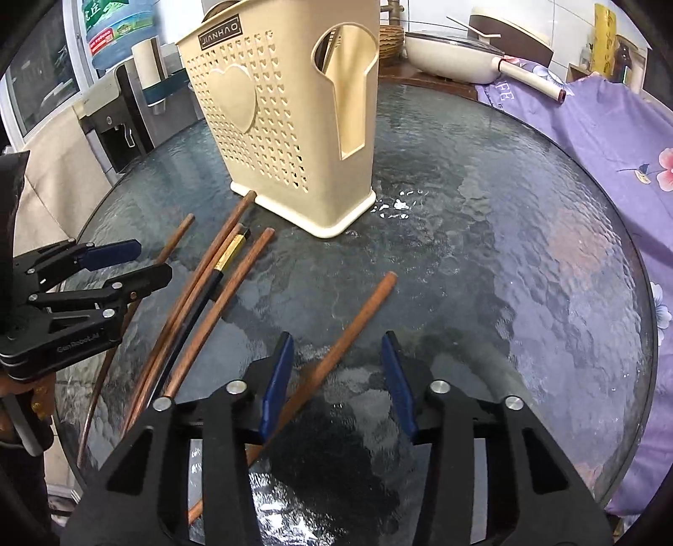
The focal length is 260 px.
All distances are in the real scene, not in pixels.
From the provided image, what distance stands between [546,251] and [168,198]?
1.236ft

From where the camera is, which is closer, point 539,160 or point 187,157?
point 539,160

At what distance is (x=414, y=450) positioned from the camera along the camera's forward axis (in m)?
0.10

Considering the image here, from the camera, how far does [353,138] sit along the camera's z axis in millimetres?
140

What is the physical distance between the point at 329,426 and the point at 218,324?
3.51 inches

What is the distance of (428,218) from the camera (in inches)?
7.28

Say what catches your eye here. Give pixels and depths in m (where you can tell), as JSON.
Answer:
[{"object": "separate brown chopstick", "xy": [349, 332], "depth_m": 0.134}, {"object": "purple floral cloth", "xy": [610, 126]}, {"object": "gold band", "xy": [229, 256]}]

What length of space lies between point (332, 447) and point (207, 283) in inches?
4.96

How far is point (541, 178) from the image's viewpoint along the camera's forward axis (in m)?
0.22

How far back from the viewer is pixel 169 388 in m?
0.11

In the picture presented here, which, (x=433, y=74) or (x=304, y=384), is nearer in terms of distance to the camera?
(x=304, y=384)

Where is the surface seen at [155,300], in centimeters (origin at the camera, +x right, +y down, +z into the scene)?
(-13.7, 2.2, 16.0)

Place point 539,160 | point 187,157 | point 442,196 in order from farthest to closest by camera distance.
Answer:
point 187,157
point 539,160
point 442,196

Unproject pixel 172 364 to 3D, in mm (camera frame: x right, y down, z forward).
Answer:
(-101, 57, 128)

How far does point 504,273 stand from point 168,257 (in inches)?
10.22

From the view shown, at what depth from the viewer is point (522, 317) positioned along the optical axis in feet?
0.43

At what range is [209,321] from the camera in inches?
5.47

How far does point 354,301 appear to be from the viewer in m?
0.15
